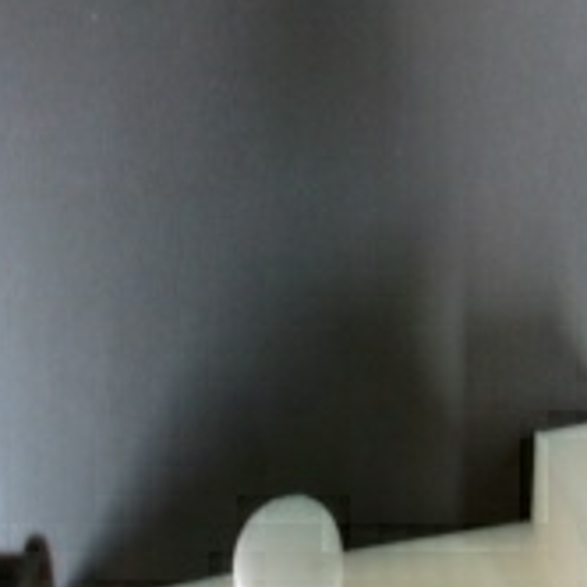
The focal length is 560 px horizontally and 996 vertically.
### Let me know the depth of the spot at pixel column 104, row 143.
4.5 inches.

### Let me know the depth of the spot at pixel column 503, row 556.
5.3 inches.

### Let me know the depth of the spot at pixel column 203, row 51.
4.3 inches.

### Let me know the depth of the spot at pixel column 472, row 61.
4.5 inches.

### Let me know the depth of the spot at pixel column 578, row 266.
4.9 inches.

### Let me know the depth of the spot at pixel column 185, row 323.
4.9 inches.

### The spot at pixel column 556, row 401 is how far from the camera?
5.2 inches.

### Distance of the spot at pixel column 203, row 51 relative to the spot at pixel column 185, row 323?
1.3 inches.

